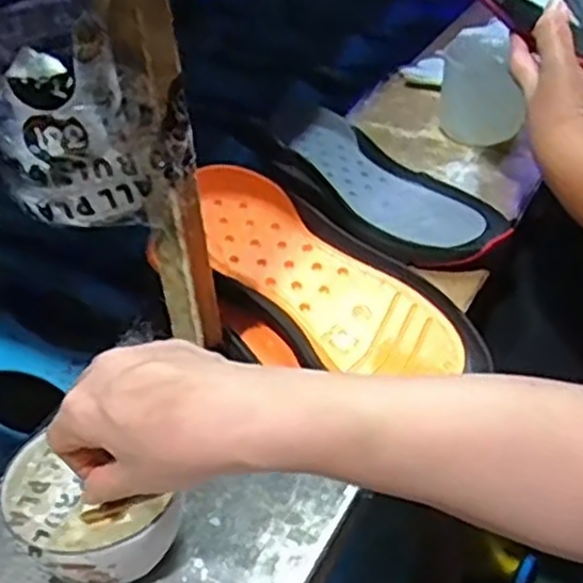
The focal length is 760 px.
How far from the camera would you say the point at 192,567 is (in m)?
0.464

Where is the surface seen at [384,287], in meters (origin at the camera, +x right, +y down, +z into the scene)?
(0.070, -0.002, 0.576)

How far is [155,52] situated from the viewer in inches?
16.16

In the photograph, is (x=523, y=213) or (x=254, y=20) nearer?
(x=523, y=213)

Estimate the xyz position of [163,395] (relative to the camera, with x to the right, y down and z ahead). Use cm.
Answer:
(-5.8, 4.8, 34.6)

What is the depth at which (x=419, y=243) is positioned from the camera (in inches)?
26.65

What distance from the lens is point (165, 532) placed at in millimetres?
470

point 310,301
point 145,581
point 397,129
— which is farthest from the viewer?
point 397,129

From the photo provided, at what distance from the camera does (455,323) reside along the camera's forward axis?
0.542 m

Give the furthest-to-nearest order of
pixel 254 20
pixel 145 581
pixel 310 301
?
pixel 254 20, pixel 310 301, pixel 145 581

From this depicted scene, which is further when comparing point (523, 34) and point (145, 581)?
point (523, 34)

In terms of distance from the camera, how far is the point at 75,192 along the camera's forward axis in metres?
0.451

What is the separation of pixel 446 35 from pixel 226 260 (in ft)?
2.164

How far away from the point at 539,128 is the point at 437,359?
0.563ft

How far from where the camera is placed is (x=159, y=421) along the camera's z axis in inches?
13.17

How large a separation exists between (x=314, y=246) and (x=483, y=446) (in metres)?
0.310

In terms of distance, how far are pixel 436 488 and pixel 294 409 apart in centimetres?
7.2

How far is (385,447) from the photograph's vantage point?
322 millimetres

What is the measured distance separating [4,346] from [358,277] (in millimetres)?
352

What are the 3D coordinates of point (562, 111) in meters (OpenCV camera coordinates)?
(0.179, -0.118, 0.509)

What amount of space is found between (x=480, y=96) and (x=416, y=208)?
0.197 m

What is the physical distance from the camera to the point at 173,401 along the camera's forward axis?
13.35 inches

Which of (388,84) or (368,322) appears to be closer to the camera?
(368,322)
